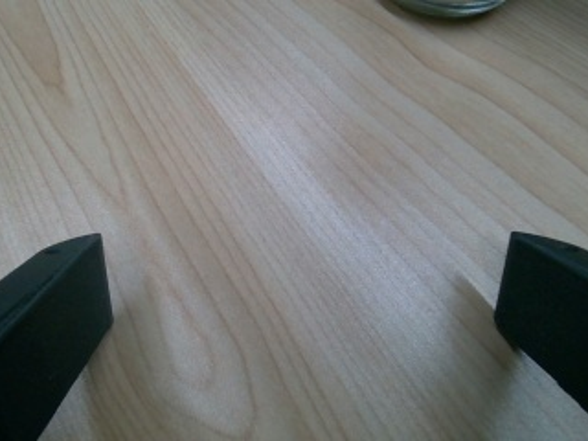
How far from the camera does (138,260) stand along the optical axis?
12.6 cm

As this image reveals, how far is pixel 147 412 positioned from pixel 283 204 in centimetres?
7.6

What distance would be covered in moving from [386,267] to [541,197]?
66 millimetres

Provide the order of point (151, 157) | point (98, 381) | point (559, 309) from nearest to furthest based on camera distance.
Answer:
point (559, 309)
point (98, 381)
point (151, 157)

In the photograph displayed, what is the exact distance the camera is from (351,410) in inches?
4.45

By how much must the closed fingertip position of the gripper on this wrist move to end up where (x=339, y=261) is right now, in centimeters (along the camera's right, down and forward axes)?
(1.4, 0.7, 2.0)

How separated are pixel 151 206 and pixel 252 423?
76 mm

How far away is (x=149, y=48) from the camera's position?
0.551 feet

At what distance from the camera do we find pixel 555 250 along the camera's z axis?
0.272 ft

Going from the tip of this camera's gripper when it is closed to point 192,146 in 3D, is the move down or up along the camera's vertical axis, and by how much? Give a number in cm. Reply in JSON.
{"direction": "up", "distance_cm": 3.4}

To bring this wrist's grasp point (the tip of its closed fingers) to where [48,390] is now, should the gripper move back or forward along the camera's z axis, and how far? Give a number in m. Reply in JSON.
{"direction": "back", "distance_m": 0.047}

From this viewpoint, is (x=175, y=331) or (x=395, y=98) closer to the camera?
(x=175, y=331)

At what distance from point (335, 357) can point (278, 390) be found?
0.063 feet

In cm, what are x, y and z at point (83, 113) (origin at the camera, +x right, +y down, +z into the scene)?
(-8.2, -4.2, 14.9)

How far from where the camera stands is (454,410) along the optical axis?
11.6cm

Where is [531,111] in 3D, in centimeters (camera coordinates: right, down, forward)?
(9.7, -4.5, 17.0)

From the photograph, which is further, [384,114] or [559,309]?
[384,114]

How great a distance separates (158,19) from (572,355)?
191mm

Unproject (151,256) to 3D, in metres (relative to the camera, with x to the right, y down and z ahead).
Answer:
(-0.047, 0.012, 0.127)

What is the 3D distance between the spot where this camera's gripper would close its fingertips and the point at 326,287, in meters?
0.023

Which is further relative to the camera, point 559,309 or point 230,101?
point 230,101

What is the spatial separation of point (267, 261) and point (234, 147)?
47 mm

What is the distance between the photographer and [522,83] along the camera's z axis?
17.7 centimetres

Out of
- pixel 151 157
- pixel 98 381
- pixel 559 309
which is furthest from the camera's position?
pixel 151 157

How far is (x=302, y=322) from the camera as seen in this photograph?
0.122 metres

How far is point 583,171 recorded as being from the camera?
15.8 centimetres

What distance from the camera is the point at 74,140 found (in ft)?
0.472
